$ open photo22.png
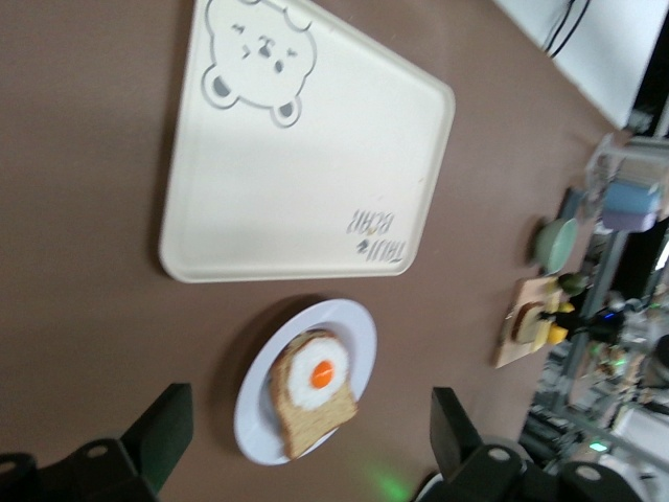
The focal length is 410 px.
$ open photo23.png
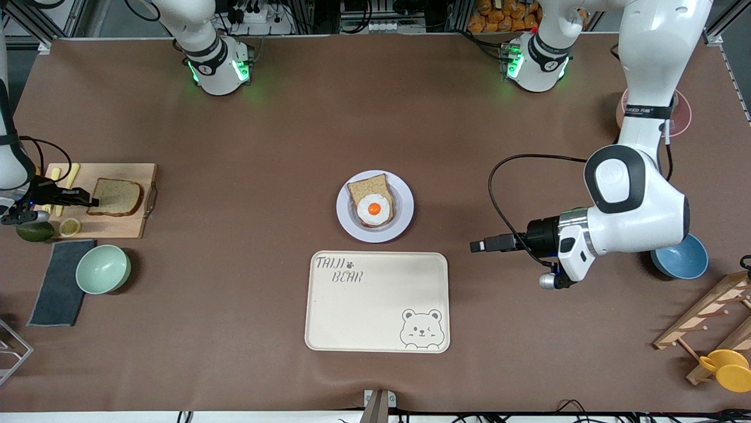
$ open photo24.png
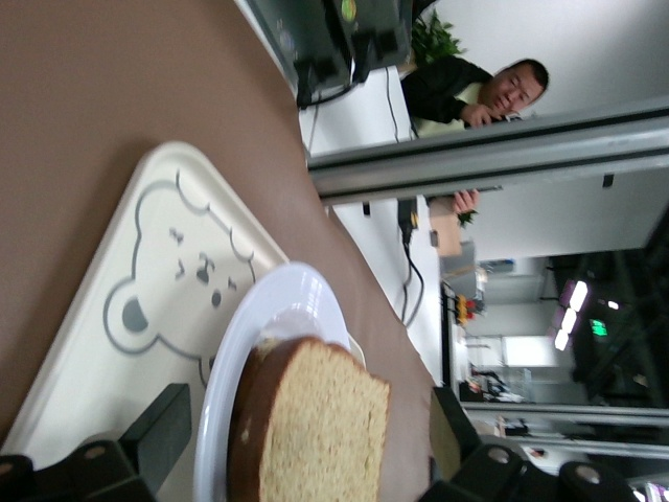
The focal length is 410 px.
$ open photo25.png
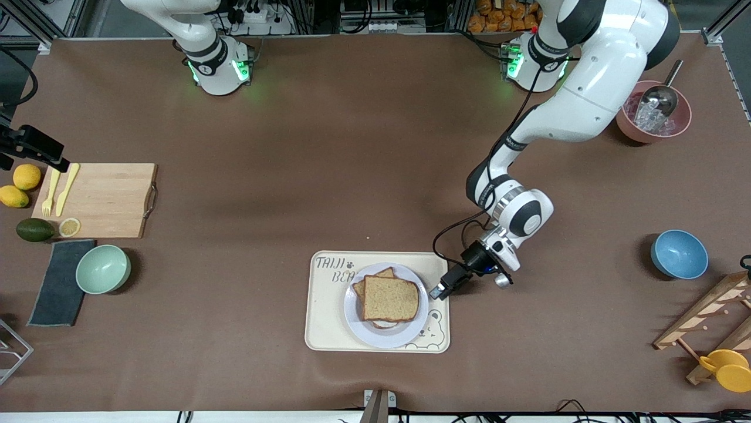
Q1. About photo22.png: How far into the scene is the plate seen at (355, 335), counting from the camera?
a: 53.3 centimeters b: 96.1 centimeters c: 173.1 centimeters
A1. a

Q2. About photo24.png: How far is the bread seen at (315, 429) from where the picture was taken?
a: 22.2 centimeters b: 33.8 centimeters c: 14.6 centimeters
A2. a

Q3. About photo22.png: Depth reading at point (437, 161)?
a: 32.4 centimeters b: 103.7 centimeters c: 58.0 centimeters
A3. c

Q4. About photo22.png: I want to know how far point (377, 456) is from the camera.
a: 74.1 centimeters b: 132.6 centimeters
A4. a

